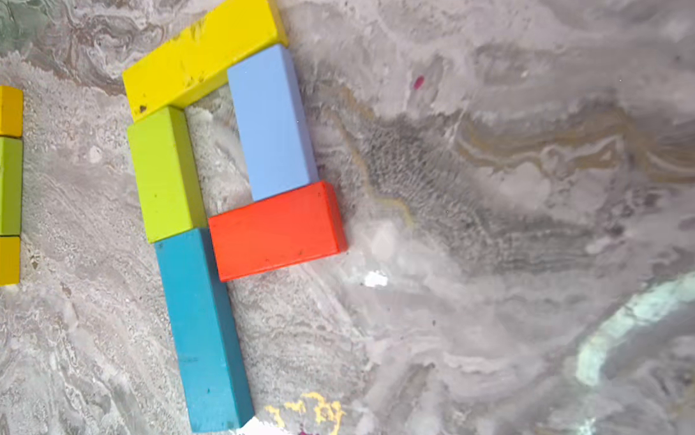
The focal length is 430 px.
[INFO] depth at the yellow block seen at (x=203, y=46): 19.9 cm
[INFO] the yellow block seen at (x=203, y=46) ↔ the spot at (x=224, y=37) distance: 1.2 cm
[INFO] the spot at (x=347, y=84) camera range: 19.6 cm
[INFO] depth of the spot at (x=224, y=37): 19.6 cm
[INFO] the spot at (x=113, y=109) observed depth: 23.1 cm
